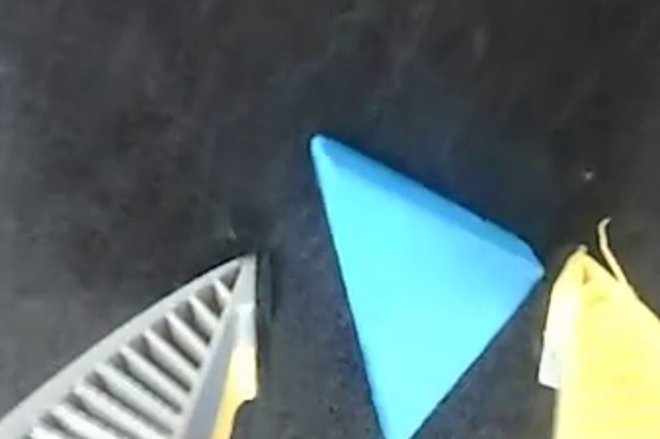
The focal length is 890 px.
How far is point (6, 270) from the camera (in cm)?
12.4
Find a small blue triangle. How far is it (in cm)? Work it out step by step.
Location: (436, 278)
Edges: (349, 296), (530, 249)
Size in the image = √((530 - 349)² + (296 - 249)²) = 187 px
Physical size ≈ 2.7 cm
Depth = focal length × physical size / size in the image = 890 × 2.7 / 187 = 12.9 cm
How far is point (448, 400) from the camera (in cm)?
14.6
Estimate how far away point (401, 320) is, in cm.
12.6
